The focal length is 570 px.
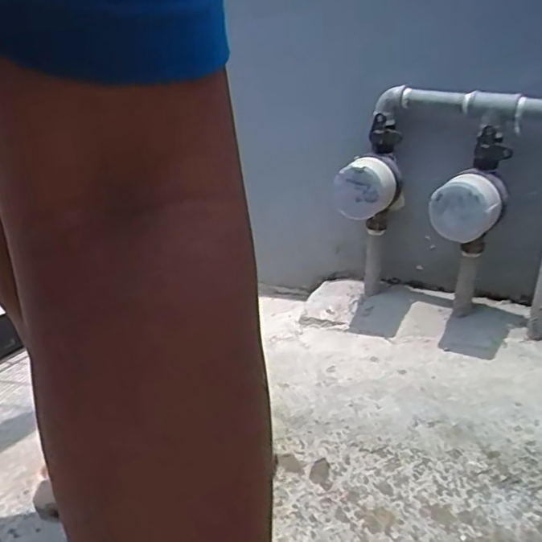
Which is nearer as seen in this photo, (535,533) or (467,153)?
(535,533)

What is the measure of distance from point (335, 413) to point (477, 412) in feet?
0.60

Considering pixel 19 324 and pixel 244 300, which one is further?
pixel 19 324

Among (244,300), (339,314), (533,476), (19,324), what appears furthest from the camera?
(339,314)

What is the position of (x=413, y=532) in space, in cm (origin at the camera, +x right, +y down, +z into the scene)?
(15.3, 28.0, 61.5)

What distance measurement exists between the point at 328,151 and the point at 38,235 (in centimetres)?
92.4

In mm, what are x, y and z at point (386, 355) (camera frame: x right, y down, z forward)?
(180, 131, 897)

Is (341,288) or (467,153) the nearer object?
(467,153)

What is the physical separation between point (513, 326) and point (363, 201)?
30.4 centimetres

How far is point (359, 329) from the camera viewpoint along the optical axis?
1.01 metres

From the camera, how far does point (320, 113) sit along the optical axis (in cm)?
113.8

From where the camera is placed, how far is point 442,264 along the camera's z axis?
3.090ft

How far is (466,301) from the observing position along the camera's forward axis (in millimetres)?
960

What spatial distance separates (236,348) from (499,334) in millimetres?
784

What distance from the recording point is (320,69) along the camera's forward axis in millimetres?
1200

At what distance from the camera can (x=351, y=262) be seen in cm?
105.7

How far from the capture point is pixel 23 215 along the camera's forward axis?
0.20 metres

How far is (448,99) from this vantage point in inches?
37.82

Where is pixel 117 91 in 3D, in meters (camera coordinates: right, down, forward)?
(-0.048, -0.056, 0.179)

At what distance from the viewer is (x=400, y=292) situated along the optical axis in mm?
1024

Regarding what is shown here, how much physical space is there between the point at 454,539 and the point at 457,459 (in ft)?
0.34

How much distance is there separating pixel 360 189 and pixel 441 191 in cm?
12.0

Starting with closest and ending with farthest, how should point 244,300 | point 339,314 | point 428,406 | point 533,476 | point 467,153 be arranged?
point 244,300, point 533,476, point 428,406, point 467,153, point 339,314
